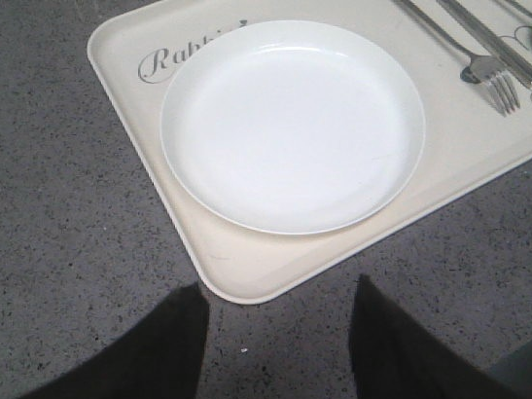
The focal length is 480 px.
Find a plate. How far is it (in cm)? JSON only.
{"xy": [292, 130], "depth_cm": 35.0}
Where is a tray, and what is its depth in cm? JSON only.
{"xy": [136, 51], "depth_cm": 38.8}
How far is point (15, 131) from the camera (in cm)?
35.3
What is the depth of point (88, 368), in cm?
8.0
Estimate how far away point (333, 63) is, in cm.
37.7
